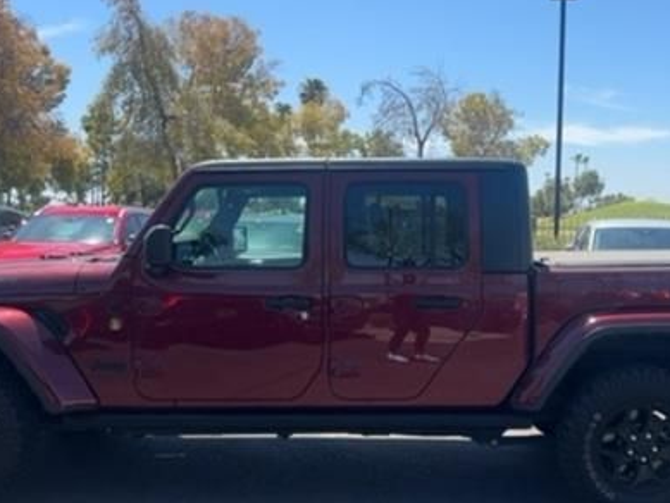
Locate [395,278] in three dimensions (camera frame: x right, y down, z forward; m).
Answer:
(0.33, 0.15, 4.43)

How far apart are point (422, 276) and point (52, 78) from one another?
39.8m

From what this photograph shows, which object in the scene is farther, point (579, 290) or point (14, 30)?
point (14, 30)

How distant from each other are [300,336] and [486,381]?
3.44 feet

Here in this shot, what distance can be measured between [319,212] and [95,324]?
138cm

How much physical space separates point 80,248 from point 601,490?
8.14 m

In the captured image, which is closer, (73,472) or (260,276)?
(260,276)

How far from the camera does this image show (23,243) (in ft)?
37.9

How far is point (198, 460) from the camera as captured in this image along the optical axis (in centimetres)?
559

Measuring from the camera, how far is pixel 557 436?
4.45 meters

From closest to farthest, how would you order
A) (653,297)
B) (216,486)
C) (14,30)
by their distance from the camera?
1. (653,297)
2. (216,486)
3. (14,30)

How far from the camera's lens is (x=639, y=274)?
431 centimetres

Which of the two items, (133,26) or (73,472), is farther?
(133,26)

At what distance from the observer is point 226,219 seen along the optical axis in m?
4.66

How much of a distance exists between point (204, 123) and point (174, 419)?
31.3 m

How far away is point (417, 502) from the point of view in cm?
472

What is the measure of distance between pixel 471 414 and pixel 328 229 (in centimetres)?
130

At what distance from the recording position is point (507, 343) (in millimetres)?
4361

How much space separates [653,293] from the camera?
4.26 meters

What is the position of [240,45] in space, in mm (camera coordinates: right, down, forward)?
(-4595, -10075, 41662)

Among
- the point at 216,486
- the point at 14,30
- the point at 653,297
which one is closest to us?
the point at 653,297

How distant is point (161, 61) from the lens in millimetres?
33367

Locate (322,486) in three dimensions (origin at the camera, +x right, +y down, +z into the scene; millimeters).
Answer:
(-77, 1461, 5013)
